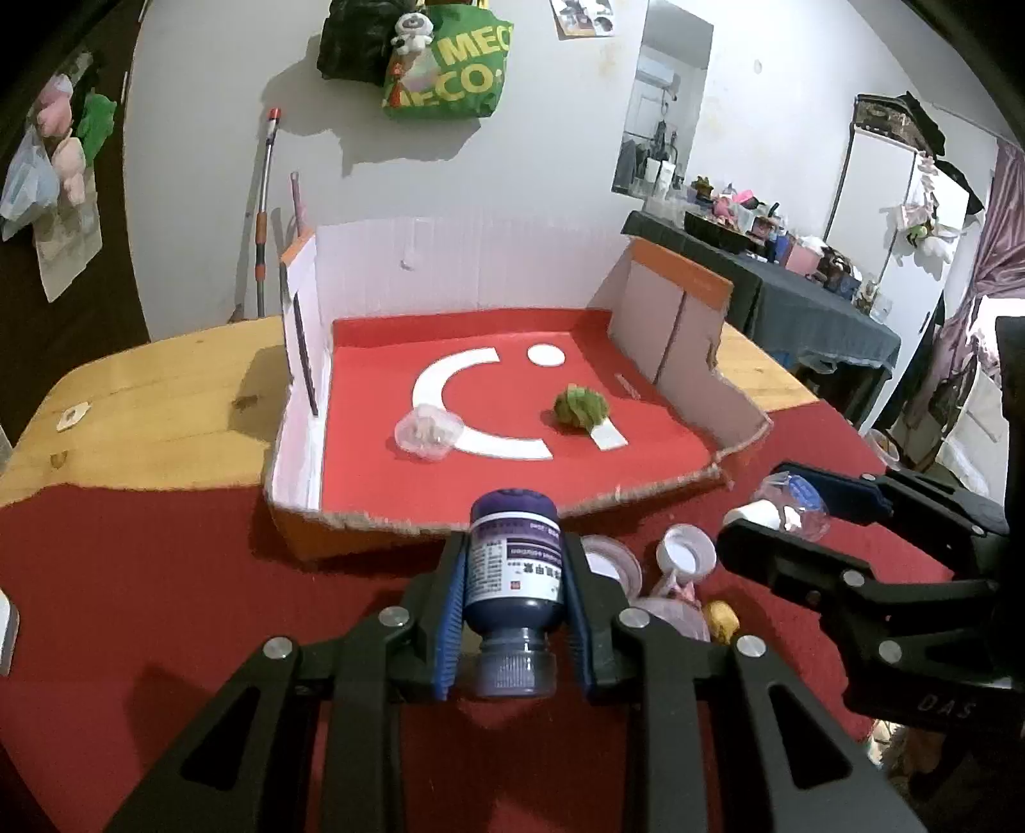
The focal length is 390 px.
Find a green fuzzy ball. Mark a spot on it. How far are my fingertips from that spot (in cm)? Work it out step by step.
Where the fingertips would meet: pixel (513, 546), depth ≈ 13.1 cm
Green fuzzy ball: pixel (581, 404), depth ≈ 25.0 cm
Forward = object depth - fingertip depth = 25.0 - 13.1 = 11.9 cm
Right of the fingertips ≈ 4.4 cm
Down from the fingertips ≈ -6.0 cm
Distance = sqrt(forward^2 + right^2 + down^2) = sqrt(11.9^2 + 4.4^2 + (-6.0)^2) = 14.0 cm
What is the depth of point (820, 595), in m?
0.077
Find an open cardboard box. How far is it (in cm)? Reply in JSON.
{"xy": [359, 527], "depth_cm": 13.9}
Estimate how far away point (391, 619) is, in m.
0.077
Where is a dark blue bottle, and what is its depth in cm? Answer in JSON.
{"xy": [515, 571], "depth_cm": 9.5}
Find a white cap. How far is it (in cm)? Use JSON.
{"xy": [685, 552], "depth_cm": 19.4}
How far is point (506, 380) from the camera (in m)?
0.300
